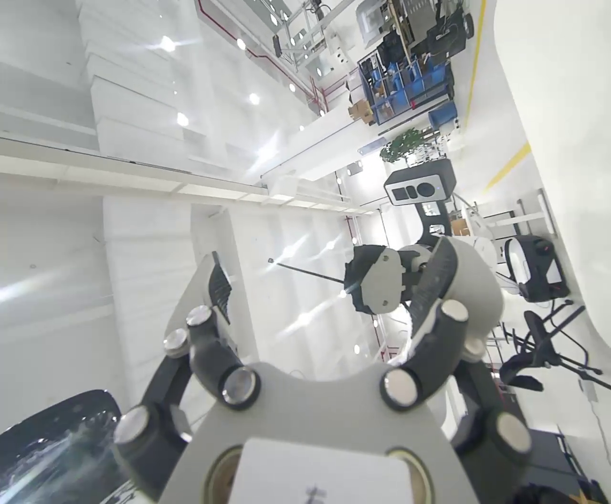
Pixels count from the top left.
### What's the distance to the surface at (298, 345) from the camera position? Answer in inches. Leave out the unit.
209.9

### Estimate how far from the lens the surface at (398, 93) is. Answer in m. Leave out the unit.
4.338

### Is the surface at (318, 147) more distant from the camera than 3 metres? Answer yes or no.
Yes

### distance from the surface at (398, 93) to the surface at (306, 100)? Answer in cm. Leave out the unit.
360.6

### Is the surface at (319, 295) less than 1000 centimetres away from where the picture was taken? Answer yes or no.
Yes

